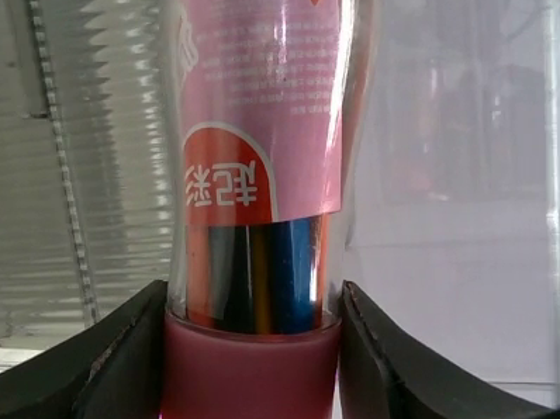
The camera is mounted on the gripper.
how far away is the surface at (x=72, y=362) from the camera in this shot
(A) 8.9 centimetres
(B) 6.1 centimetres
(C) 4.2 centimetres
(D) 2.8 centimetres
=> (A)
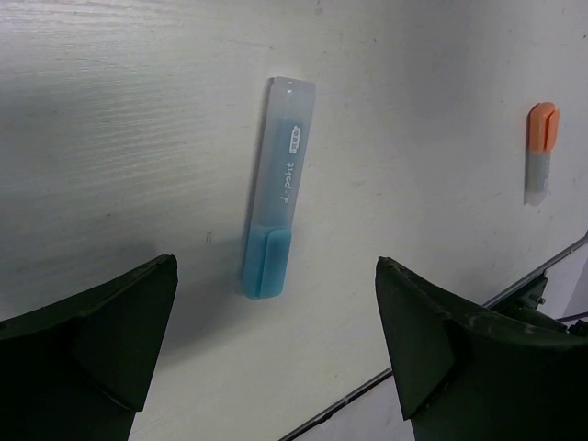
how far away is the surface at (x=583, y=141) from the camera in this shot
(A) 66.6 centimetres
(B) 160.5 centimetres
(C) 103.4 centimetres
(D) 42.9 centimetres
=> (D)
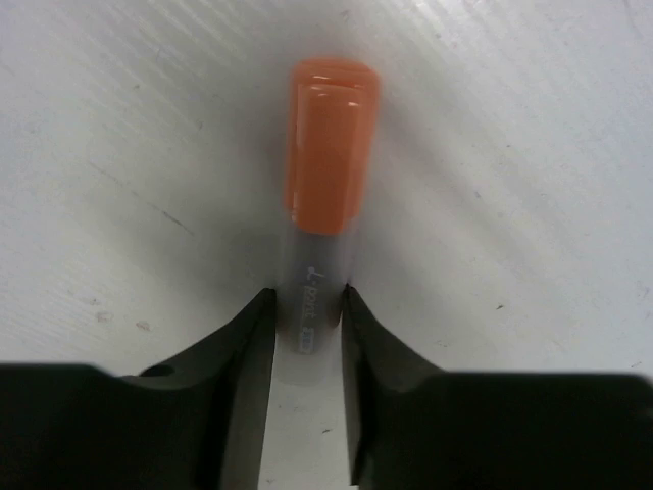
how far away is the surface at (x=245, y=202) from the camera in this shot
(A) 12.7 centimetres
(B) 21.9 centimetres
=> (A)
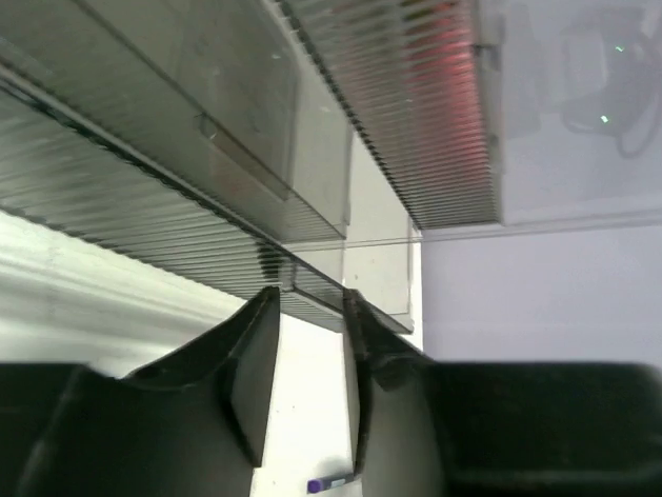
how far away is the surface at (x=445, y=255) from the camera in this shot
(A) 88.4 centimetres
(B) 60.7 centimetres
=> (A)
